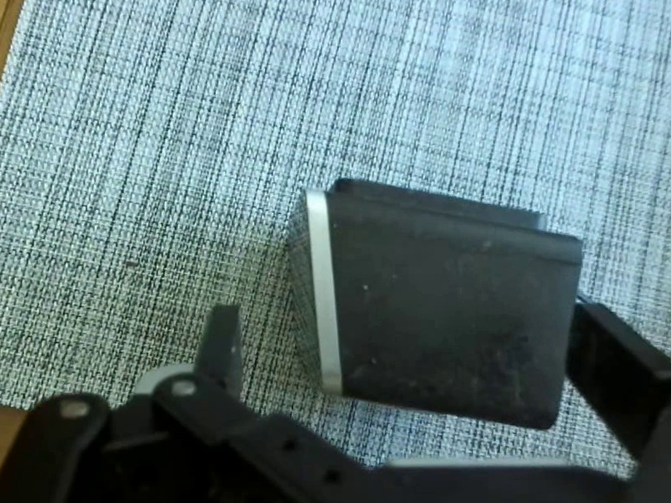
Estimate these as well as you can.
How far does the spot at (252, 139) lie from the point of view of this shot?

The camera is 26.9 centimeters from the spot at (252, 139).

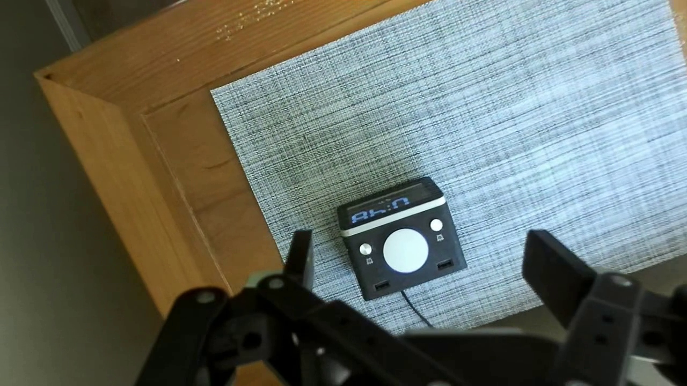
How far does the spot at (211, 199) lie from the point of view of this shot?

The camera is 41.2 centimeters from the spot at (211, 199).

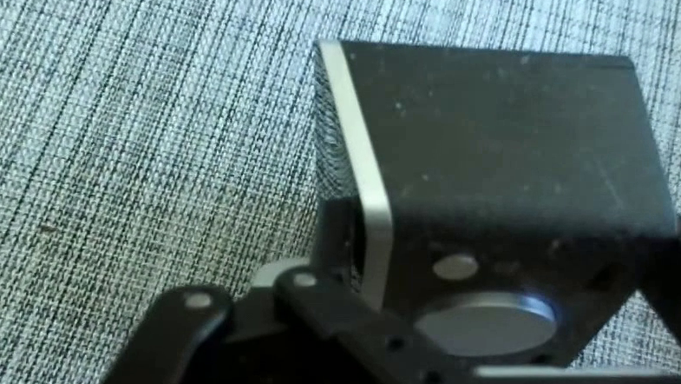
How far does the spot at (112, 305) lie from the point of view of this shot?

The camera is 23.2 centimeters from the spot at (112, 305).

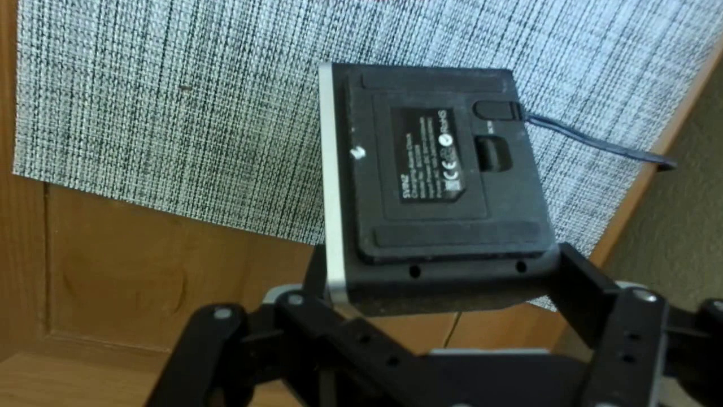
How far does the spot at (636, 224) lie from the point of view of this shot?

The camera is 26.7 centimeters from the spot at (636, 224).

